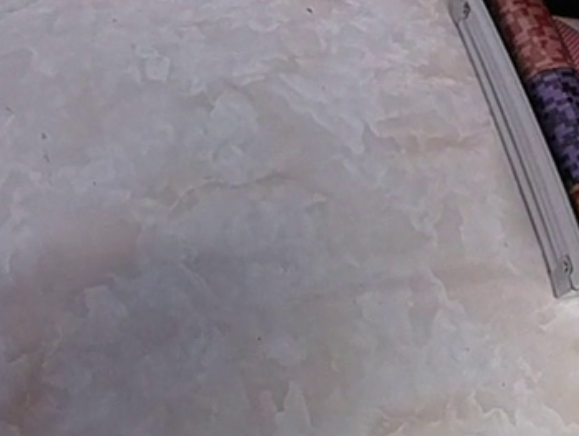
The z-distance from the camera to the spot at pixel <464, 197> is 0.30 metres.
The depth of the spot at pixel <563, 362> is 0.27 metres.
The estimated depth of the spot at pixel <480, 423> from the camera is 0.25 metres.
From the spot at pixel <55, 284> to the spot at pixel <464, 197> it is 0.21 metres.
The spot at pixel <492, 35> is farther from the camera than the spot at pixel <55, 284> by 0.07 metres.
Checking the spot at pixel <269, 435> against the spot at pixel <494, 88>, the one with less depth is the spot at pixel <269, 435>.
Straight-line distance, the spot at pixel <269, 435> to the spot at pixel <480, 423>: 0.10 metres.
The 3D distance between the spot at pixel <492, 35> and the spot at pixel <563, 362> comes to 0.19 metres.
